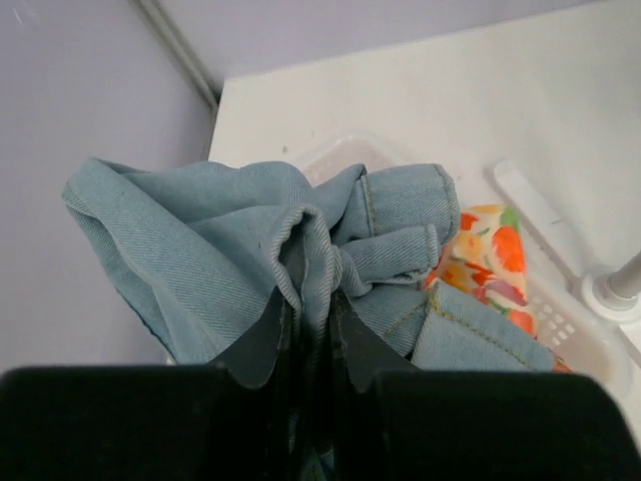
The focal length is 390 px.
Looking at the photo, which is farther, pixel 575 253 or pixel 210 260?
pixel 575 253

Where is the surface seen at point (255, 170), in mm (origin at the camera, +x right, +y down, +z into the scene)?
(-27, -30, 162)

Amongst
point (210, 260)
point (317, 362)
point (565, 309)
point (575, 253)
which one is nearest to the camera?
point (317, 362)

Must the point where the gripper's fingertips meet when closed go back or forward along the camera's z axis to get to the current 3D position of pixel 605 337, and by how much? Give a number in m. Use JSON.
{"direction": "forward", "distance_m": 0.133}

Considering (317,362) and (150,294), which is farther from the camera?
(150,294)

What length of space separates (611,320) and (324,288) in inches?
14.23

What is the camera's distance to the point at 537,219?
16.57 inches

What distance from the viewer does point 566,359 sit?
32.4 cm

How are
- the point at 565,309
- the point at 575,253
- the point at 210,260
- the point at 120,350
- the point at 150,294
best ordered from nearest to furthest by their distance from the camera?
the point at 210,260 → the point at 150,294 → the point at 565,309 → the point at 575,253 → the point at 120,350

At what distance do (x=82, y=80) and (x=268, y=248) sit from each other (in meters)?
0.452

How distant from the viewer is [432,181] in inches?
6.97

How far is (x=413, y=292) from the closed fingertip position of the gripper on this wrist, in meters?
0.041

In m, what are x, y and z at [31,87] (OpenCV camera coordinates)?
(-0.286, -0.154, 0.380)

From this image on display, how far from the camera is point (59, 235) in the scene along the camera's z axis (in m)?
0.399

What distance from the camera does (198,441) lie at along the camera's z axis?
0.035 m

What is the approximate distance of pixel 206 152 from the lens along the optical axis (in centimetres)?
67.5

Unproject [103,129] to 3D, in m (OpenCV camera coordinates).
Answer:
(-0.263, -0.138, 0.465)

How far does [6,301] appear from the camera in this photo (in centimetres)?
34.5

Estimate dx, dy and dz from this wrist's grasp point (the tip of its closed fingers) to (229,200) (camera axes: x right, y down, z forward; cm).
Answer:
(-3.6, -3.7, 1.2)

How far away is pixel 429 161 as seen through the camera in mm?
511

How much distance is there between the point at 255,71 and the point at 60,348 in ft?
1.713

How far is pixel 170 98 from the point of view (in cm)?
59.8

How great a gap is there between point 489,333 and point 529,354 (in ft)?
0.058

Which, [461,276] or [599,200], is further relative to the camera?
[599,200]

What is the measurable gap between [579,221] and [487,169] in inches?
4.65

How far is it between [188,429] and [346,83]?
64.3cm

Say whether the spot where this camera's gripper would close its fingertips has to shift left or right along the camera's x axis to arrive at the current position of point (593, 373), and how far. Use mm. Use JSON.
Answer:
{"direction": "right", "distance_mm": 26}
